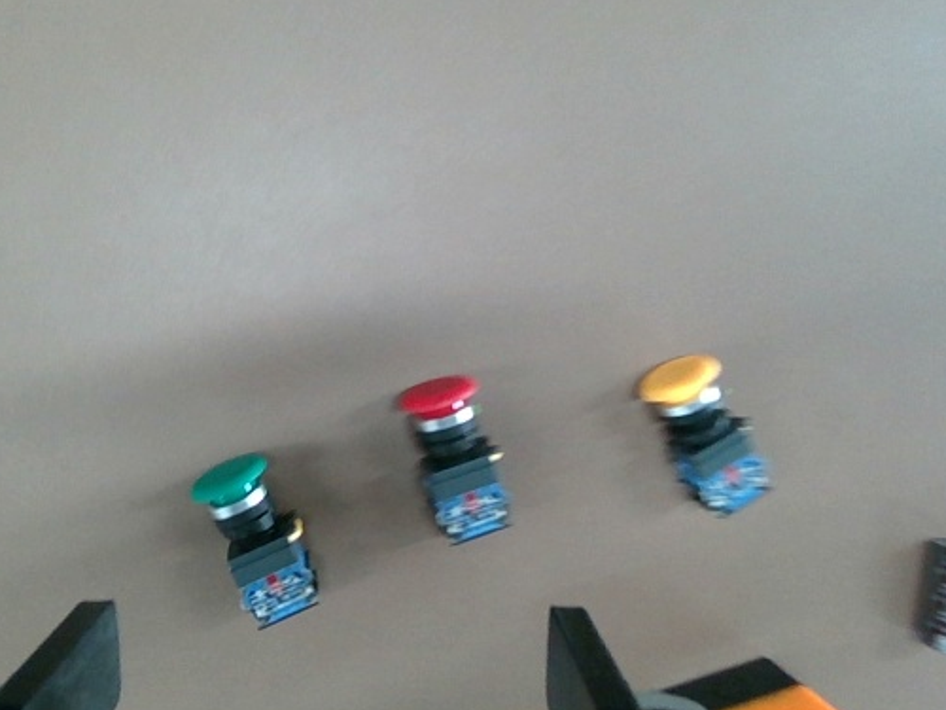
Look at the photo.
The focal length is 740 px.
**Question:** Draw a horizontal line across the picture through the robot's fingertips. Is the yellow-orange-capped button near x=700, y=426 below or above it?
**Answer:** Above.

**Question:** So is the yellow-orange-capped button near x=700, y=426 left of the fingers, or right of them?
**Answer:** Right.

